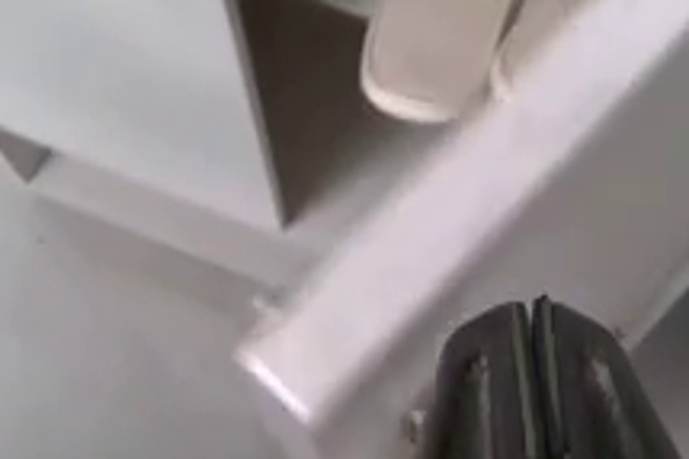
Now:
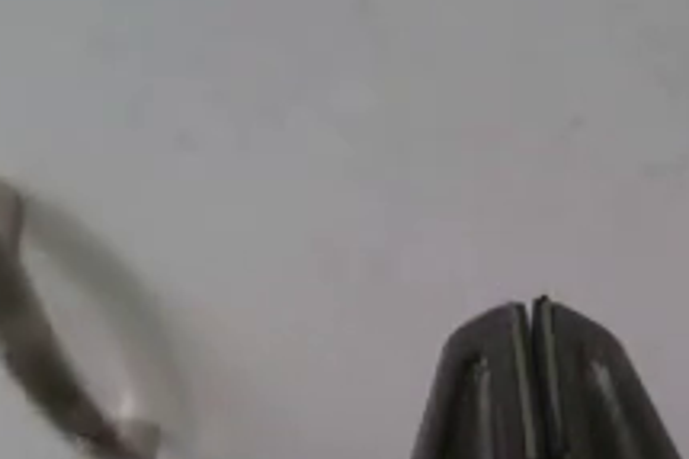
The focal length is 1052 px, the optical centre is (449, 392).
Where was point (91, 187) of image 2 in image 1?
out of view
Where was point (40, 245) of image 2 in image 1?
out of view
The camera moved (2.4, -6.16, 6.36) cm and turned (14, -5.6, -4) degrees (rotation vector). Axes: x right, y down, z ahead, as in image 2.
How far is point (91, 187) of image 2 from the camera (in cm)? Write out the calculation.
In image 1: out of view, so can't triangulate
Depth by eye: about 18.5 cm
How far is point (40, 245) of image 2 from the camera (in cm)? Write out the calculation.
In image 1: out of view, so can't triangulate
Depth by eye: about 20.1 cm
